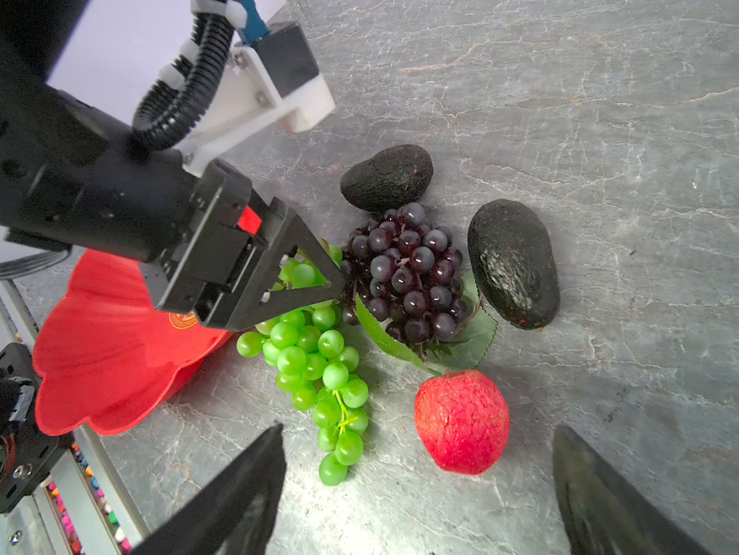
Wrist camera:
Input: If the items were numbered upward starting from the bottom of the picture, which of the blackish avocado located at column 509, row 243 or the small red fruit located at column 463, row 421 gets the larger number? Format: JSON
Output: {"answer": "the blackish avocado"}
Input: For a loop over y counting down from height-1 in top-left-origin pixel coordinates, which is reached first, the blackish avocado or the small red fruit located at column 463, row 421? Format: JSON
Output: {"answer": "the small red fruit"}
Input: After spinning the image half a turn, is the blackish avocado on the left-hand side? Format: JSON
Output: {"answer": "yes"}
